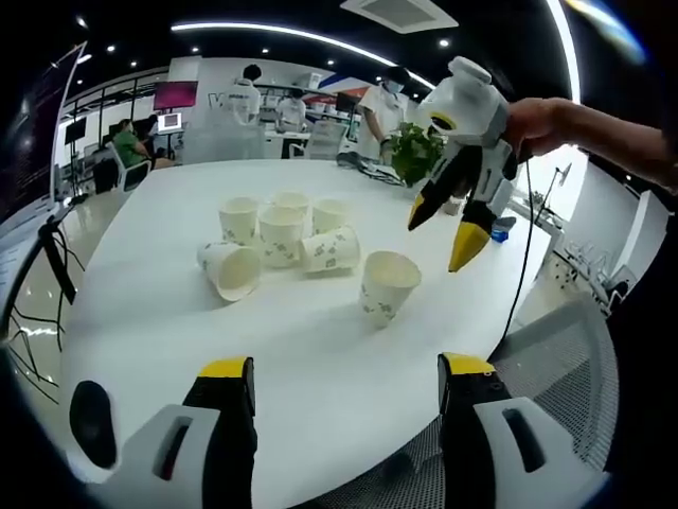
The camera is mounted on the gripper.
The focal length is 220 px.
Prompt: how long the white paper cup at [281, 223] in real life
Response: roughly 9.4 centimetres

Prompt: Please work out how wide the white paper cup at [281, 223] is.
Response: roughly 6.2 centimetres

Prompt: Can you tell how far the white paper cup at [281, 223] is from the camera?
Response: roughly 31.1 centimetres

